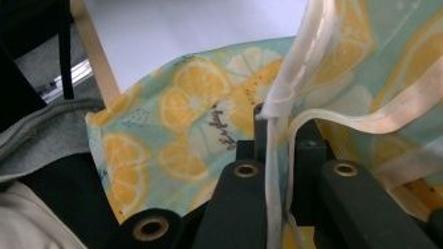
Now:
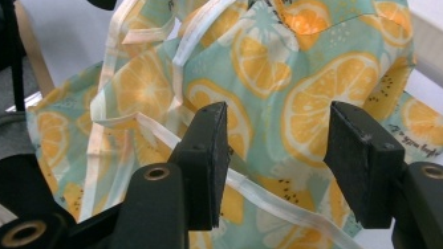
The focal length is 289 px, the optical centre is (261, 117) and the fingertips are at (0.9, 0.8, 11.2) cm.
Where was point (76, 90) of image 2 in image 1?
[147, 95]
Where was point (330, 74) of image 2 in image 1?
out of view
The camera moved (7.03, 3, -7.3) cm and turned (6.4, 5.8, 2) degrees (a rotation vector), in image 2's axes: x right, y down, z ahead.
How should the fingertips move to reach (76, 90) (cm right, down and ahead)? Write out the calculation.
Match in image 1: (147, 95)
Lens distortion: small
Corrected for the turn = (147, 95) rotated by (-6.4, -5.8, -2) degrees = (112, 132)
Parallax in y = 132 − 90 = 42 px
Pixels from centre = 132 − 117 = 15 px
Depth = (focal length × move down − pixels from centre × move ahead) ÷ parallax = (289 × 3 − 15 × (-7.3)) ÷ 42 = (867 − (-109.5)) ÷ 42 = 976.5 ÷ 42 = 23.2 cm
Right of the camera ≈ -15.0 cm
Down from the camera ≈ -2.2 cm
From the fingertips = (right, down, depth) − fingertips = (-15.0, -2.2, 23.2) − (0.9, 0.8, 11.2) = (-15.9, -3.0, 12.0) cm
Is that point where the fingertips would close? no
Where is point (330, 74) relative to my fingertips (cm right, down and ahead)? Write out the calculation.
Match in image 1: out of view, so can't triangulate
Depth by eye ≈ 13.0 cm
Right of the camera = (x − centre x) × depth ÷ focal length = (330 − 261) × 13.0 ÷ 289 = 3.1 cm
Down from the camera = (y − centre y) × depth ÷ focal length = (74 − 117) × 13.0 ÷ 289 = -1.9 cm
From the fingertips = (right, down, depth) − fingertips = (3.1, -1.9, 13.0) − (0.9, 0.8, 11.2) = (2.2, -2.7, 1.8) cm
Is that point where the fingertips would close? no
